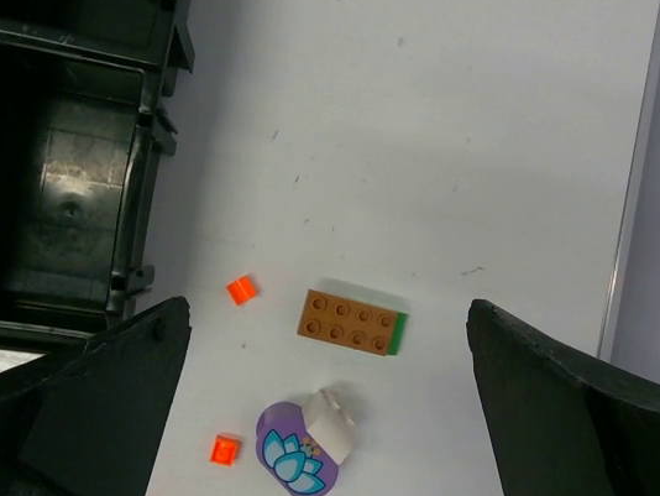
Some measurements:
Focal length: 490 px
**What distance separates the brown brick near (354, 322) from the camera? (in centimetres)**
33.1 centimetres

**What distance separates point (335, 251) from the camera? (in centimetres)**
35.7 centimetres

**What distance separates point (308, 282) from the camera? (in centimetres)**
35.4 centimetres

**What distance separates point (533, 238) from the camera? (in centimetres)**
38.1 centimetres

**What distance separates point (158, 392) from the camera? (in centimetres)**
12.7 centimetres

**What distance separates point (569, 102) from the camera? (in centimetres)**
38.6 centimetres

